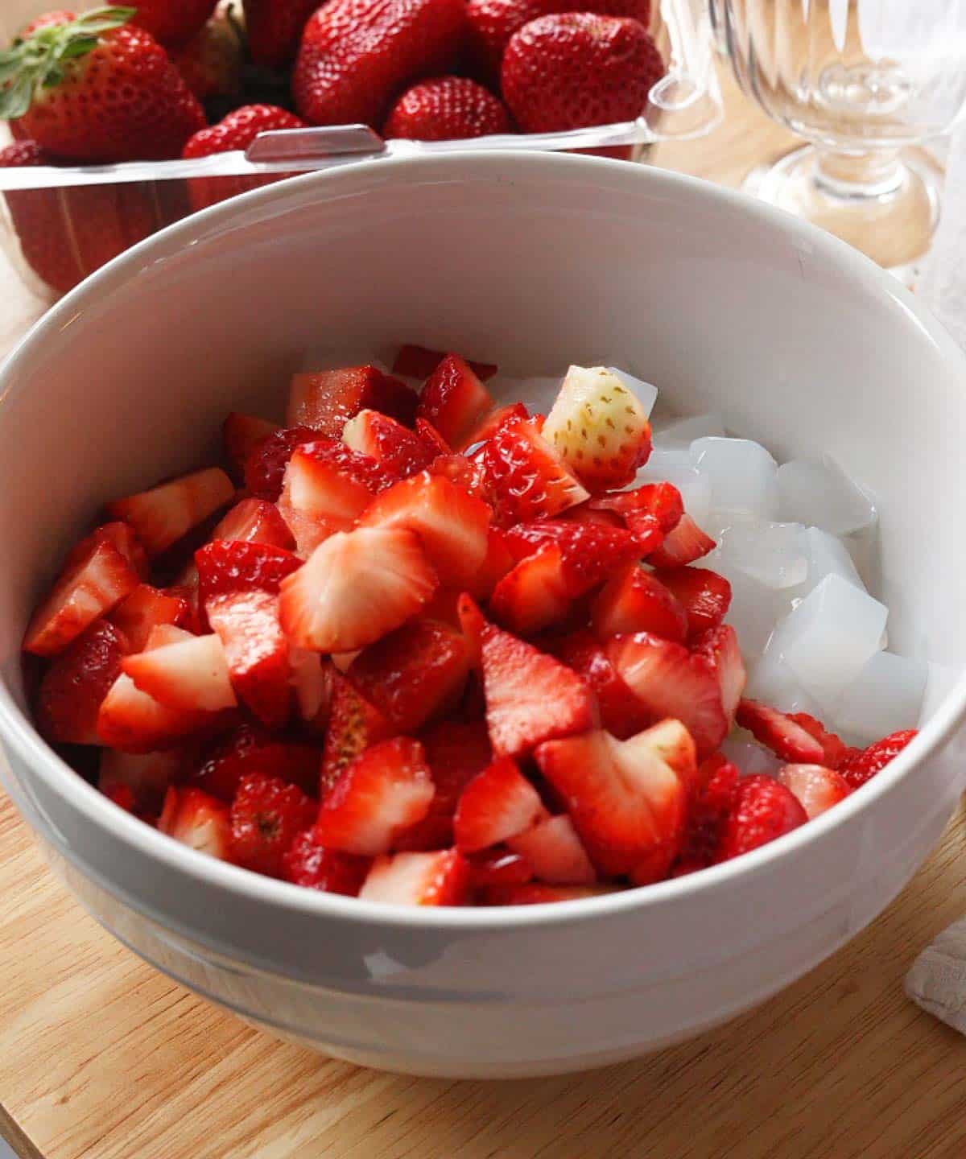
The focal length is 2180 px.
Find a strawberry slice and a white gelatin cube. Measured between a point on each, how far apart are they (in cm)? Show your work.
Strawberry slice: pixel (624, 790), depth ≈ 35.3 cm
White gelatin cube: pixel (823, 497), depth ≈ 43.3 cm
Gap in the image plane ≈ 6.8 cm
Depth gap = 43.3 − 35.3 = 8.0 cm
Total distance = √(gap in the image plane² + depth gap²) = √(6.8² + 8.0²) = 10.5 cm
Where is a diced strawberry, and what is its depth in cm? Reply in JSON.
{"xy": [355, 589], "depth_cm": 37.1}
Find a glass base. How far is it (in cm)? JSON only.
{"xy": [860, 200], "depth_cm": 57.7}
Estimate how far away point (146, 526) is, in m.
0.424
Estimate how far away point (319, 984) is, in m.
0.331
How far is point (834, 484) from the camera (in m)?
0.434
